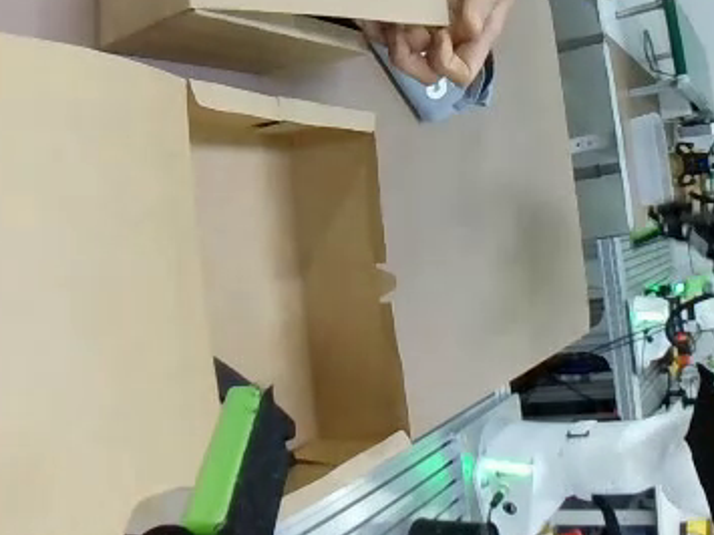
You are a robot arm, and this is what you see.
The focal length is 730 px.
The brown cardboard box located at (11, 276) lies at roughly 24.4cm from the camera.
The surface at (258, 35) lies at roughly 43.2cm from the camera.
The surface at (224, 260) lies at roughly 50.0cm from the camera.
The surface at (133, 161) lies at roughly 31.6cm from the camera.
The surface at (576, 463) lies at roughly 101.3cm from the camera.
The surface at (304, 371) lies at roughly 56.1cm from the camera.
